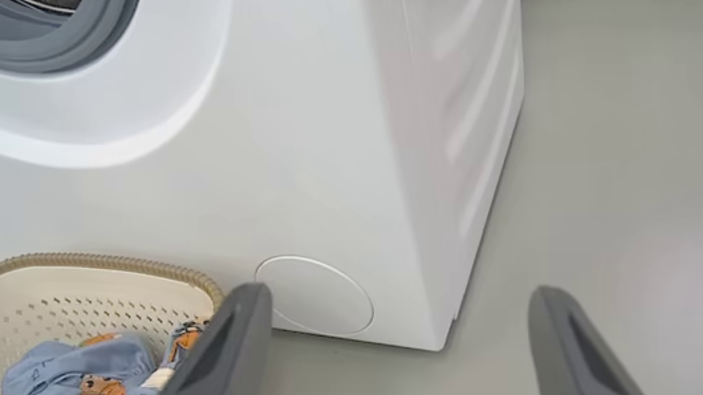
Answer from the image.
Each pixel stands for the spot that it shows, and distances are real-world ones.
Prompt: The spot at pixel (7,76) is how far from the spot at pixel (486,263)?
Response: 453 mm.

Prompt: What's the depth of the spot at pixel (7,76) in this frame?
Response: 531 mm.

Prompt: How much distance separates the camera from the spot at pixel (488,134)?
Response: 655 mm.

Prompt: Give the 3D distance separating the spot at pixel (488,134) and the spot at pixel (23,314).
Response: 475 mm.

